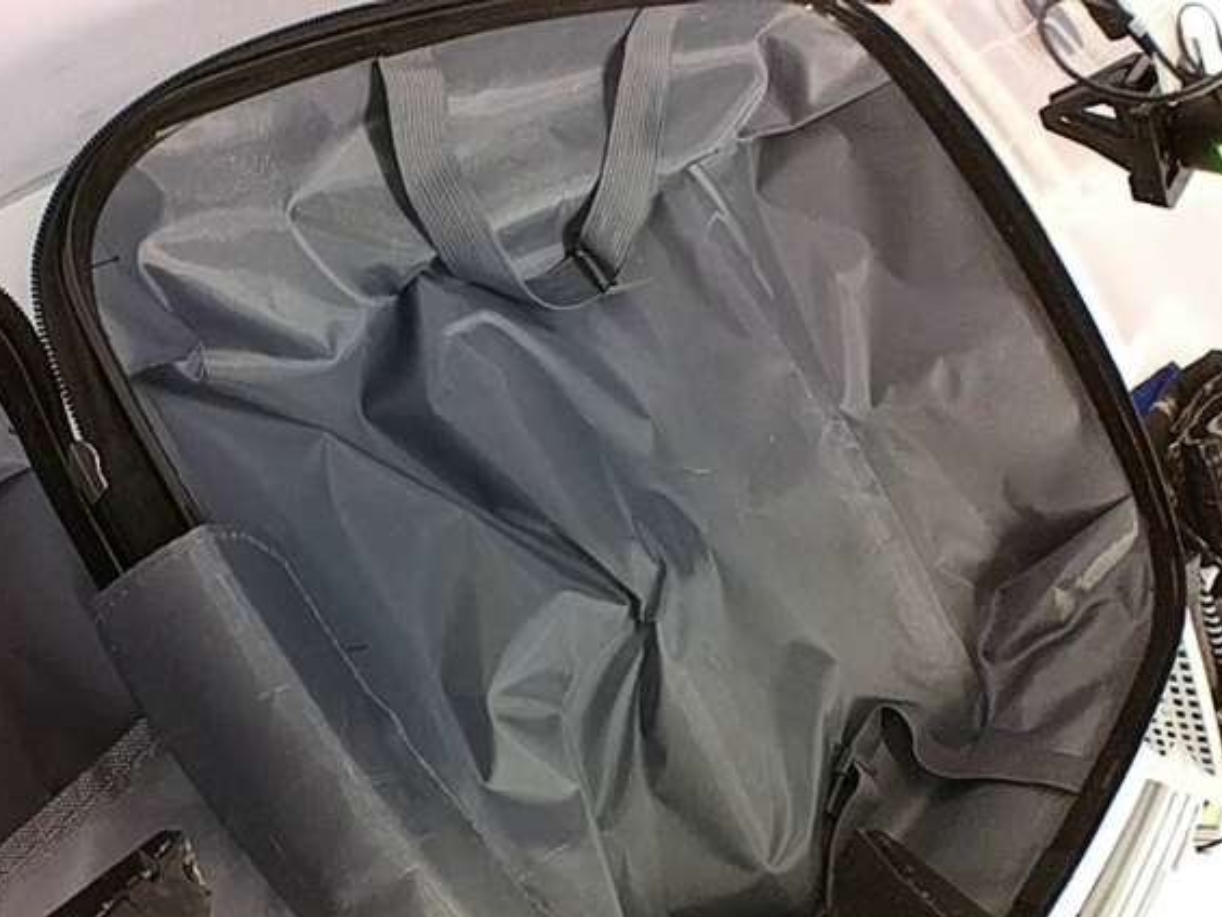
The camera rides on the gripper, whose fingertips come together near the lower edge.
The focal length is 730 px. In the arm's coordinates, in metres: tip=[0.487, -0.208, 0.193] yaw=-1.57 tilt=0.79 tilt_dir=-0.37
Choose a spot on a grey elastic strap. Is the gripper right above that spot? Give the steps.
Grey elastic strap: pixel (437, 184)
Going straight down, the gripper lands at: (418, 815)
Gap right in the image ~ 0.004 m
Gap up in the image ~ 0.203 m
Image right, in the arm's axes = (cos(yaw), sin(yaw)) = (cos(-1.57), sin(-1.57)) = (0.001, -1.000)
Image up, in the arm's axes = (-sin(yaw), cos(yaw)) = (1.000, 0.001)
Move = gap right * image right + gap up * image up = 0.004 * (0.001, -1.000) + 0.203 * (1.000, 0.001) = (0.203, -0.004) m
Target = tip + move = (0.487, -0.208) + (0.203, -0.004) = (0.690, -0.212) m
Distance to move = sqrt(0.203**2 + (-0.004)**2) = 0.203 m
Lined up (within 0.02 m)? 0.203 >= 0.02, so no
